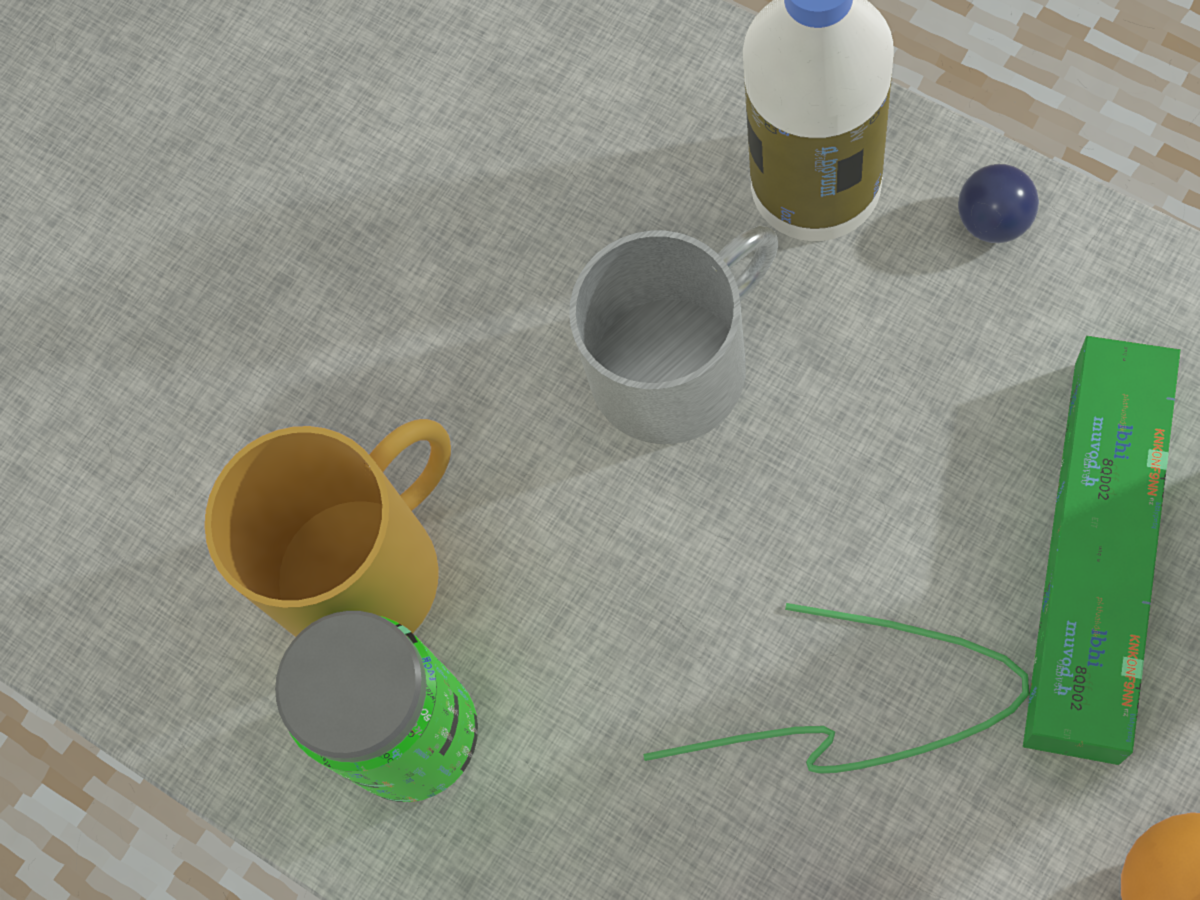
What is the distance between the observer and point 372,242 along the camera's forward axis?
37.51 inches

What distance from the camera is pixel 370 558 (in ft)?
2.554

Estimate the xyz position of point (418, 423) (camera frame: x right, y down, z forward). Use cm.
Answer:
(-8.3, -1.2, 82.0)

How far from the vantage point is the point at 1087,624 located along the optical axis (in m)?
0.809

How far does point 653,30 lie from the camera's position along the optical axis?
97.5 centimetres

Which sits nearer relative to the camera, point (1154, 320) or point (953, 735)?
point (953, 735)

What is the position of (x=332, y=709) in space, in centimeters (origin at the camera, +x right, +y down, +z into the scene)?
(-11.1, 10.8, 74.2)

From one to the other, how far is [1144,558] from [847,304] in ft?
0.654

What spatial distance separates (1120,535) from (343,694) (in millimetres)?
360

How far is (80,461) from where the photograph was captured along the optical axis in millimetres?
931

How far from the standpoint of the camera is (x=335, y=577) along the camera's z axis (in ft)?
2.926

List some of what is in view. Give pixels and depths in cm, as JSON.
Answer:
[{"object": "box", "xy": [1103, 552], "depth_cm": 81.9}, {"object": "jar", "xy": [376, 706], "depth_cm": 74.0}]

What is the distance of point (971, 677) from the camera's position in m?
0.846

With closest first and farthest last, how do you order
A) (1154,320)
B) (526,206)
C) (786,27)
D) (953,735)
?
(786,27) < (953,735) < (1154,320) < (526,206)

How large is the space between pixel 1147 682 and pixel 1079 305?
0.193 m

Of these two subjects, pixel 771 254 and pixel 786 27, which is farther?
pixel 771 254

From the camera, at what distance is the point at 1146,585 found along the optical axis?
81.2 cm

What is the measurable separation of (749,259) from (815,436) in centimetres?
10.3
